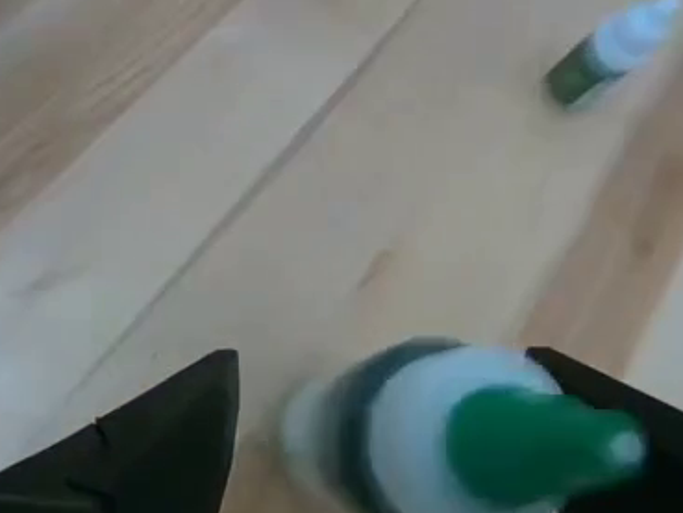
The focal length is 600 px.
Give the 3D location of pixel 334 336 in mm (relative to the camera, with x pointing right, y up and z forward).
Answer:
(-2, -24, 179)

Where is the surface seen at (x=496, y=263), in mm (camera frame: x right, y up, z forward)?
(51, -3, 199)

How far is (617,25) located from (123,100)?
0.157 m

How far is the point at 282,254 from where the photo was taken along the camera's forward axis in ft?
0.597

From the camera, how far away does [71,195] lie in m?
0.170

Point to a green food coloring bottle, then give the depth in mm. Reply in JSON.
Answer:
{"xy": [469, 445], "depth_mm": 77}

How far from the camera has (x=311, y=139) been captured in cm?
19.4

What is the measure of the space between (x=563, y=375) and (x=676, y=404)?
14.0 centimetres

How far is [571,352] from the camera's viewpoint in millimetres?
198

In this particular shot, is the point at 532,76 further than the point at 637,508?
Yes

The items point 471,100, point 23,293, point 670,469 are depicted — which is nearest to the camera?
point 670,469

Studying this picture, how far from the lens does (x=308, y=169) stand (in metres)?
0.191

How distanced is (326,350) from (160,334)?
0.048 m

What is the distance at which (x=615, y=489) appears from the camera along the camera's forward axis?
0.076 m

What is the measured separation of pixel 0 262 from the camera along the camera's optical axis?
6.34 inches

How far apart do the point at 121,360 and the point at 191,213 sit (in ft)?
0.153

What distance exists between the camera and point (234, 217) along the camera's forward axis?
0.594 feet

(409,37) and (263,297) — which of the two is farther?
(409,37)
